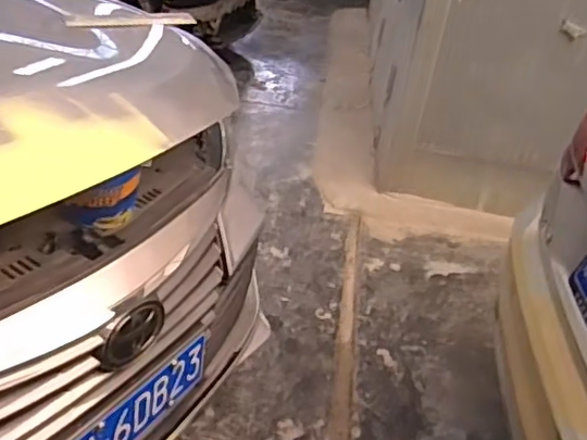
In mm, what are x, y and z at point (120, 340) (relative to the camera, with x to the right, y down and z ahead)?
(-316, 218, 1186)

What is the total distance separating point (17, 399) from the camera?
1055 millimetres

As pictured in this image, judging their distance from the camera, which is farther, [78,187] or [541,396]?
[541,396]

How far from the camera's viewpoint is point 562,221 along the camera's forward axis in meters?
1.564

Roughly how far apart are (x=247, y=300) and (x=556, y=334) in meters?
0.816

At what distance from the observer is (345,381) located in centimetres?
211.0

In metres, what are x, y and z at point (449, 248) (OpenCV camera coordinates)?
(0.633, 0.111, 2.781)

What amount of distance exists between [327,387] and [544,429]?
34.38 inches

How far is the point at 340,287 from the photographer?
251.2 centimetres

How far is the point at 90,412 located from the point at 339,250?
5.370 feet

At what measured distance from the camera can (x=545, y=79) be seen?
2655mm

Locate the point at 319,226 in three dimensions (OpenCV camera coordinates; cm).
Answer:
(10.4, 2.5, 283.1)

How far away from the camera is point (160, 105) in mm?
1388

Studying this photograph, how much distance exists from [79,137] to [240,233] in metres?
0.546

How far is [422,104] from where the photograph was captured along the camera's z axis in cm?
282.5

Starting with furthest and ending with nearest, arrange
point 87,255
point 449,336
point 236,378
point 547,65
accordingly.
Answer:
point 547,65
point 449,336
point 236,378
point 87,255

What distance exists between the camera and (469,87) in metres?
2.732

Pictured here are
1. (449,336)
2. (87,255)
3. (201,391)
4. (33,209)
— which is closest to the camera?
(33,209)

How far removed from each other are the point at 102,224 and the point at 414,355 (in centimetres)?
130.1

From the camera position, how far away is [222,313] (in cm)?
155.6

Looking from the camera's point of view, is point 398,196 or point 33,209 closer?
point 33,209

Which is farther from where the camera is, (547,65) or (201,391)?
(547,65)

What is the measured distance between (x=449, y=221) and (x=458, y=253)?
14.9 centimetres
